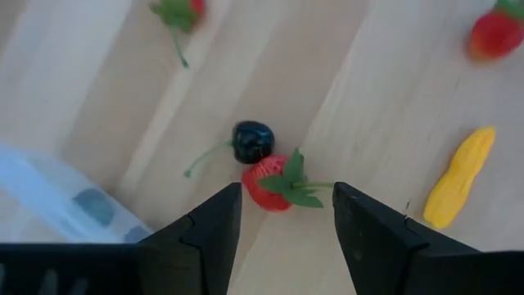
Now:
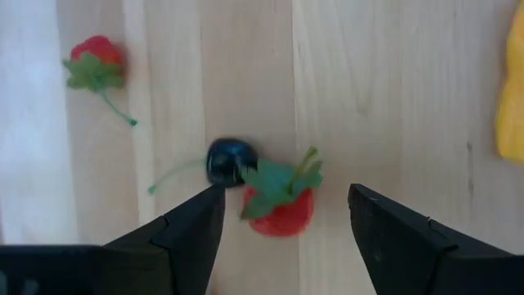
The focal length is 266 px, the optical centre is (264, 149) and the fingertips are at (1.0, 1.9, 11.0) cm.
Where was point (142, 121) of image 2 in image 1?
[191, 68]
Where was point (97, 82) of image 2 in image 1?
[174, 17]
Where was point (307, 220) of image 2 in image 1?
[286, 208]
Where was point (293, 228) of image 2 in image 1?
[271, 207]
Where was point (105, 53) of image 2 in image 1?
[193, 0]
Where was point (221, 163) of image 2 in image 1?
[247, 141]
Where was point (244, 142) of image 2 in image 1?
[270, 131]
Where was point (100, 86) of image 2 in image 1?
[174, 21]
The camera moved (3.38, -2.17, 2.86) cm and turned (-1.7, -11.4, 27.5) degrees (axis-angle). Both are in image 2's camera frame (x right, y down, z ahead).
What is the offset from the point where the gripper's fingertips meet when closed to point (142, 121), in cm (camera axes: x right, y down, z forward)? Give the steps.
In image 1: (191, 68)
Lens distortion: small
Without the rotation = (191, 68) rotated by (1.7, 11.4, -27.5) degrees = (214, 93)
Parallax in x = 214 − 142 = 72 px
Pixels from centre = 214 − 264 = -50 px
Depth = (focal length × move right − pixels from centre × move ahead) ÷ parallax = (266 × 3.38 − (-50) × 2.86) ÷ 72 = (899.08 − (-143)) ÷ 72 = 1042.08 ÷ 72 = 14.5 cm
Right of the camera = (x − centre x) × depth ÷ focal length = (142 − 264) × 14.5 ÷ 266 = -6.7 cm
Down from the camera = (y − centre y) × depth ÷ focal length = (121 − 149) × 14.5 ÷ 266 = -1.5 cm
Offset = (right, down, depth) − fingertips = (-6.7, -1.5, 14.5) − (1.0, 1.9, 11.0) = (-7.7, -3.4, 3.5) cm
Is that point where the fingertips would close? no
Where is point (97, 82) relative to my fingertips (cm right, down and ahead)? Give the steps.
In image 1: (174, 17)
Lens distortion: small
Without the rotation = (174, 17) rotated by (1.7, 11.4, -27.5) degrees = (178, 58)
Parallax in x = 178 − 97 = 81 px
Pixels from centre = 178 − 264 = -86 px
Depth = (focal length × move right − pixels from centre × move ahead) ÷ parallax = (266 × 3.38 − (-86) × 2.86) ÷ 81 = (899.08 − (-245.96)) ÷ 81 = 1145.04 ÷ 81 = 14.1 cm
Right of the camera ≈ -9.0 cm
Down from the camera ≈ -3.6 cm
Offset = (right, down, depth) − fingertips = (-9.0, -3.6, 14.1) − (1.0, 1.9, 11.0) = (-10.0, -5.5, 3.1) cm
Is that point where the fingertips would close? no
